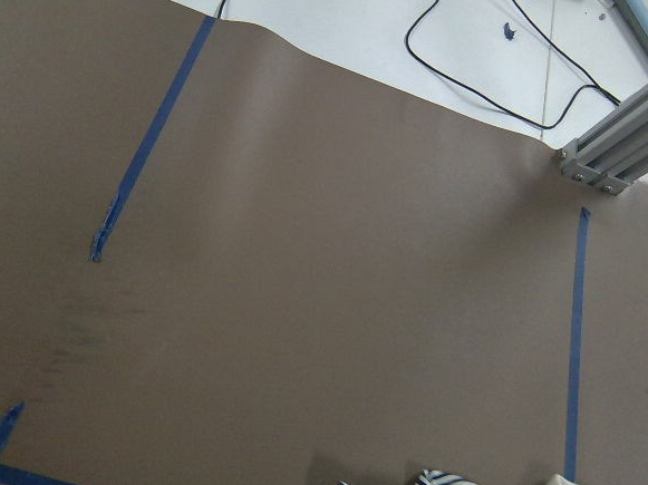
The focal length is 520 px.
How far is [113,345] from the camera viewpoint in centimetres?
36.0

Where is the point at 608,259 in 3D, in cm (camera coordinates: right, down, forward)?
(27.0, 1.6, 49.1)

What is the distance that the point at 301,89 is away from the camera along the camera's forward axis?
1.565 ft

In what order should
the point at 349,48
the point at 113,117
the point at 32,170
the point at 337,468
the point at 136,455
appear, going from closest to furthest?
the point at 136,455 < the point at 337,468 < the point at 32,170 < the point at 113,117 < the point at 349,48

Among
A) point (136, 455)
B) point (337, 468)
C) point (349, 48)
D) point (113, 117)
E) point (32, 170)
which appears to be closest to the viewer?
point (136, 455)

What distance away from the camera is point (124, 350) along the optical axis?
14.19 inches

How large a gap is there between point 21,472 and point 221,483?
0.123 m

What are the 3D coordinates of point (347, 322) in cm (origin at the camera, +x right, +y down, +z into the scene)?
(1.8, 6.3, 40.6)

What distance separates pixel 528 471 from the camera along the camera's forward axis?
39.6 centimetres

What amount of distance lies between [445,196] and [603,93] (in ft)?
1.381

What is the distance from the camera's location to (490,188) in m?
0.488

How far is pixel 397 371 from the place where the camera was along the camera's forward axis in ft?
1.315

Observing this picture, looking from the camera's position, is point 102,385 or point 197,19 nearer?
point 102,385

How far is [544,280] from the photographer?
465 mm

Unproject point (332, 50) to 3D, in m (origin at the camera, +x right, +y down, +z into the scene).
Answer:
(0.011, -0.237, 0.641)

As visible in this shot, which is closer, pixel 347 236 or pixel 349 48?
pixel 347 236

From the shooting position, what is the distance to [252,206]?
0.423 meters

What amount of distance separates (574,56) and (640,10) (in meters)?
0.151

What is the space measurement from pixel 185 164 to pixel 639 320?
0.427m

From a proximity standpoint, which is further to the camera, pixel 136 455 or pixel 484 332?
pixel 484 332

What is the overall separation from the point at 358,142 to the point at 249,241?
0.141 metres

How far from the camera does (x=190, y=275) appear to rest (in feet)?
1.281

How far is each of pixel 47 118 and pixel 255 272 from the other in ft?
0.673
